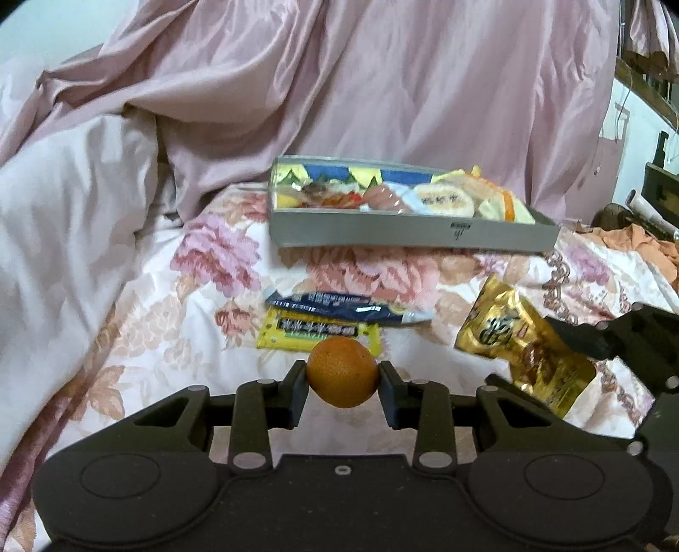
Operator: Estimate the distance between the camera and the spot at pixel (331, 175).
Robot: about 0.480 metres
Operator: Given the spot at pixel (533, 178) and the spot at pixel (313, 151), return the one farther from the camera.
Robot: the spot at pixel (533, 178)
Operator: How far is the spot at pixel (243, 230) from me, looking through this camera?
Robot: about 0.327 metres
Operator: Straight-line distance, the spot at pixel (313, 151) to the spot at pixel (331, 175)?
Robot: about 0.121 metres
Operator: Find out if the spot at pixel (438, 365) is farther than 0.6 metres from the camera
True or false?
Robot: false
